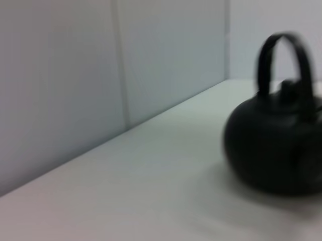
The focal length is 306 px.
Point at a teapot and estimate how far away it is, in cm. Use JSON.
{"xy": [277, 151], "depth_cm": 28.2}
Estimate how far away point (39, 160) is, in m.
0.420
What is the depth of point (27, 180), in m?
0.411
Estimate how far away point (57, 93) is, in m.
0.425
